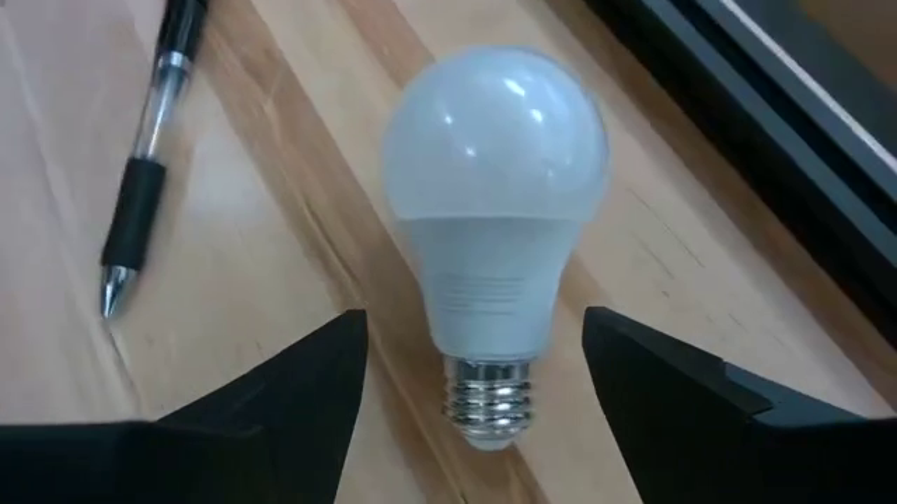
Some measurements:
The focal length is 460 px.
Turning the picture 90 degrees clockwise into portrait, which half would hold the pen at [122, 258], the bottom or top? Return JSON.
Answer: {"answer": "top"}
If the two were slid sideways, each keeping its distance from the camera, until they overlapped in the picture, which of the lightbulb at [496, 144] or the pen at [122, 258] would be on top? Return JSON.
Answer: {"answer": "the lightbulb"}
If the pen at [122, 258] got shoved toward the lightbulb at [496, 144], would it move to the right from the camera's view? Return JSON.
Answer: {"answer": "yes"}
Would the lightbulb at [496, 144] need a longer hook than the pen at [122, 258] to pull it in to the camera? Return JSON.
Answer: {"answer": "no"}
